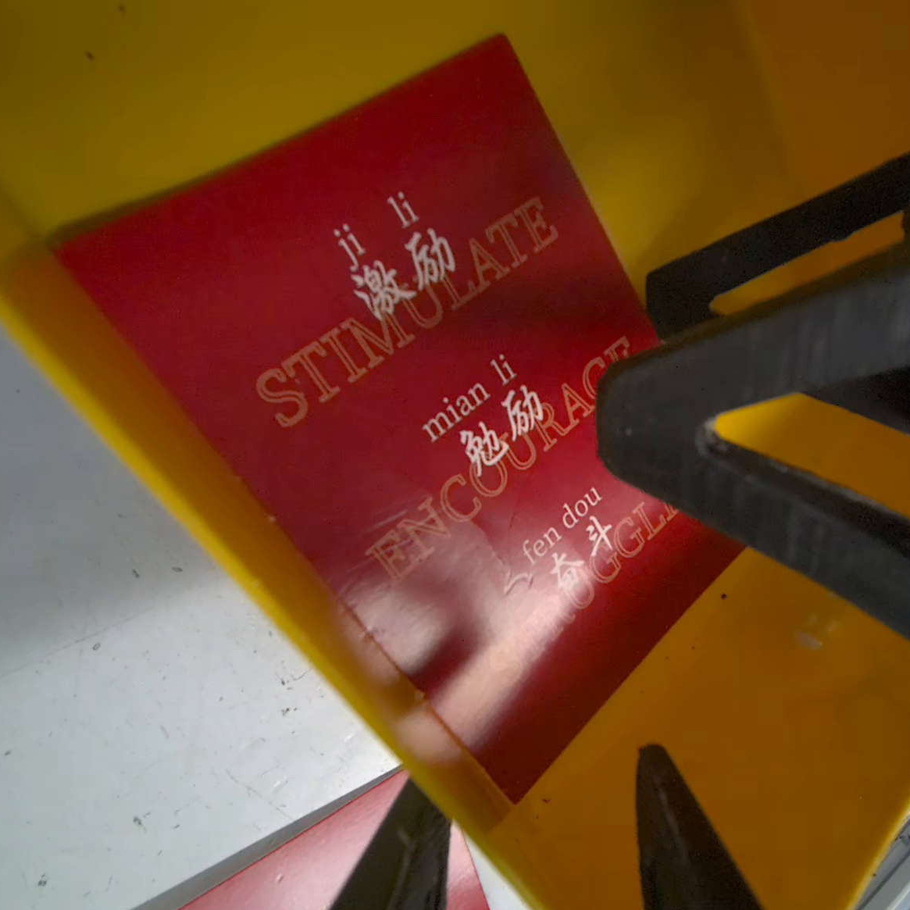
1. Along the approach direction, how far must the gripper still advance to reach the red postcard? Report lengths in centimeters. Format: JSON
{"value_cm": 3.9}
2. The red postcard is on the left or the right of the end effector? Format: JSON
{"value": "left"}
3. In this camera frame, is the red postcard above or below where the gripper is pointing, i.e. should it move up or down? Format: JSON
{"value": "up"}
